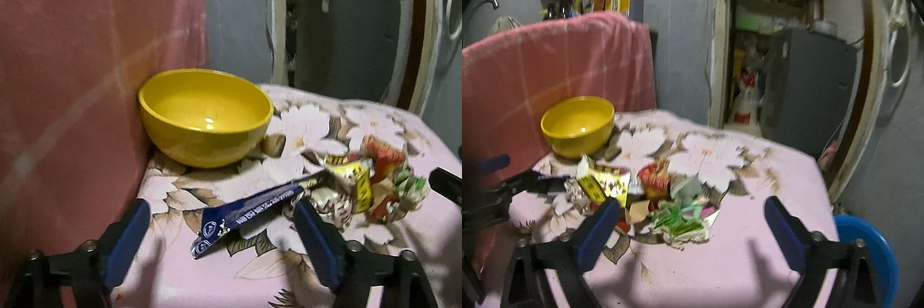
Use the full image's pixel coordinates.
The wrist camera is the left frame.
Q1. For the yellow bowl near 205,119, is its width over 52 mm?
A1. Yep

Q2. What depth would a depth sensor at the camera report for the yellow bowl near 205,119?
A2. 282 mm

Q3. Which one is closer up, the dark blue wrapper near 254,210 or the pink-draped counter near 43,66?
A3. The pink-draped counter

